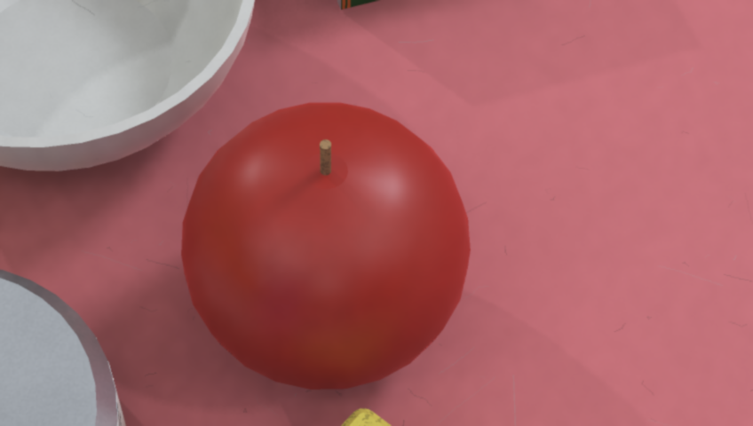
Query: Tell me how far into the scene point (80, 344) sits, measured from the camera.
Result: 34.2 centimetres
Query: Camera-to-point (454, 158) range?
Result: 41.6 centimetres
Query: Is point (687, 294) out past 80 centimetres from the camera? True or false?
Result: False
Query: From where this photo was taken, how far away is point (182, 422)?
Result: 37.0 centimetres
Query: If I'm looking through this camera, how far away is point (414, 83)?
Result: 42.9 centimetres
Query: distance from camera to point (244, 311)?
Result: 33.6 centimetres
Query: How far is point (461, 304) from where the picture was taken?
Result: 39.1 centimetres
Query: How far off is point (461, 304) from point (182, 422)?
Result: 7.8 centimetres
